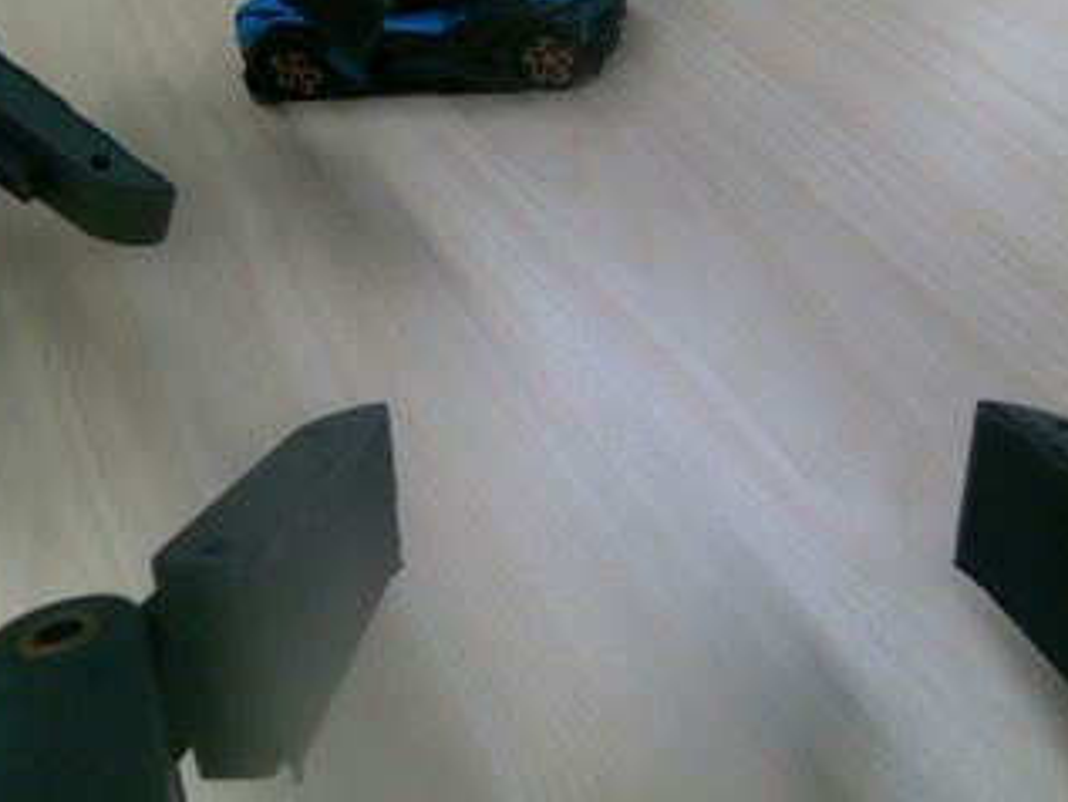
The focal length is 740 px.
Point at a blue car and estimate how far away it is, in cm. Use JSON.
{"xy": [456, 42], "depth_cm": 23.8}
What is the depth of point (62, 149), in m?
0.126
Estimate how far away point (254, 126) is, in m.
0.257
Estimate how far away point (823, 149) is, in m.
0.223
